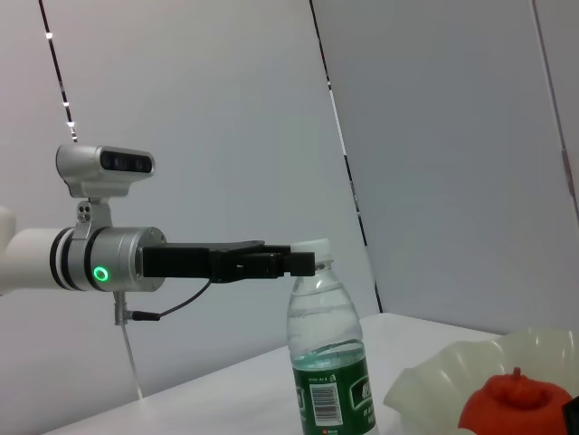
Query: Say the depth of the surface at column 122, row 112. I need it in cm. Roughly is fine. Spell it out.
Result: eighty centimetres
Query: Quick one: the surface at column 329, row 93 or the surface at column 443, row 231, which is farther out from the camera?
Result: the surface at column 329, row 93
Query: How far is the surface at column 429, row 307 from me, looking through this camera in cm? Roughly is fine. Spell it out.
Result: eighty-two centimetres
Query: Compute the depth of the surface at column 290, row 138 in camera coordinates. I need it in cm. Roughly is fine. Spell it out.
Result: eighty-nine centimetres
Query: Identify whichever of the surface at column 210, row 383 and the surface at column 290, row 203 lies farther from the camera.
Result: the surface at column 290, row 203
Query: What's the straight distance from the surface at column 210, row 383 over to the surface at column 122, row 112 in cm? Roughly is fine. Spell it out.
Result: forty-one centimetres
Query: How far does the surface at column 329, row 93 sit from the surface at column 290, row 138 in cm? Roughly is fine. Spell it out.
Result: ten centimetres
